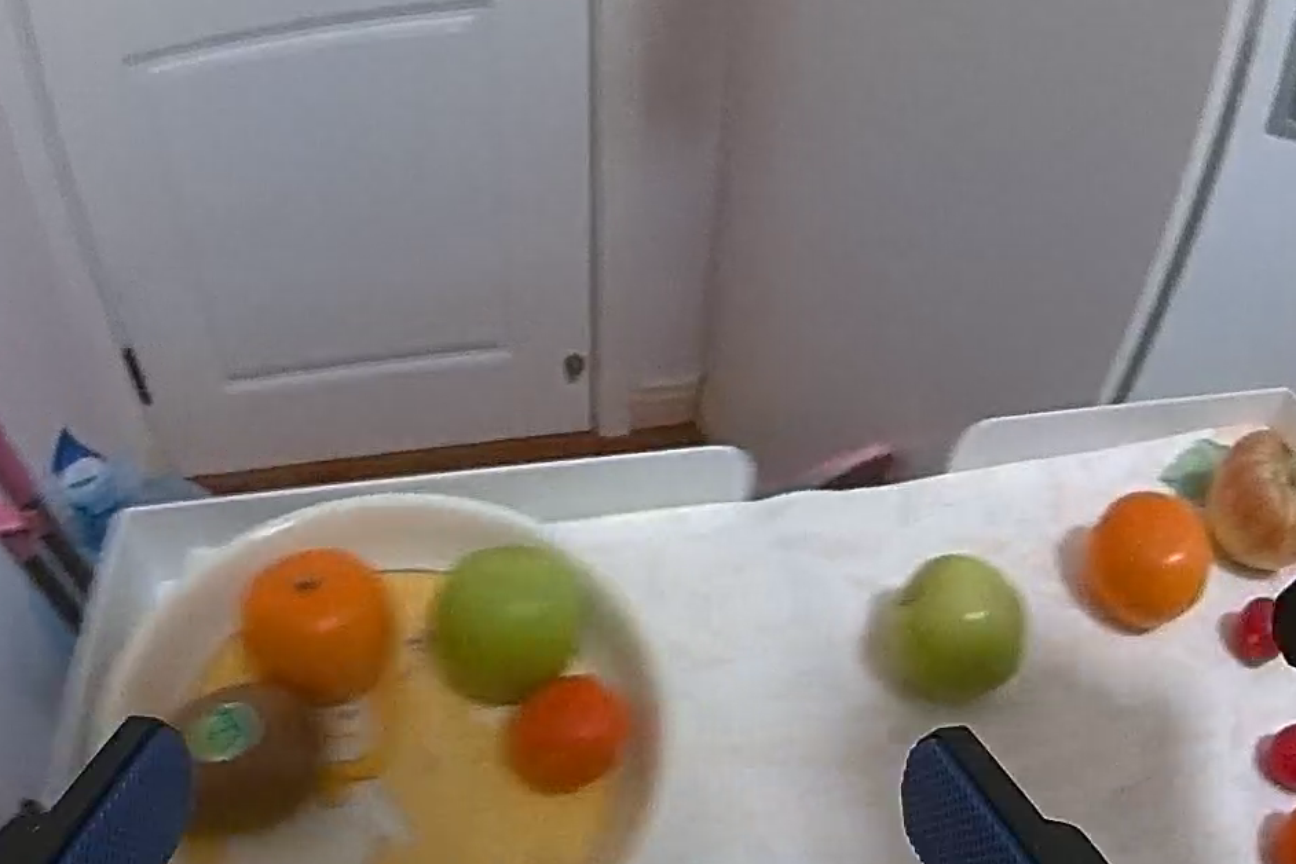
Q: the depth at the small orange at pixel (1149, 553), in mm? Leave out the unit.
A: 291
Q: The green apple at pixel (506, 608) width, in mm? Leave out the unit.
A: 50
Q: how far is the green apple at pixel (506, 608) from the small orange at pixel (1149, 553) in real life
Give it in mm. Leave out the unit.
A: 266
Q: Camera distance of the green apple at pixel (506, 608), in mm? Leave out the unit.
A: 277
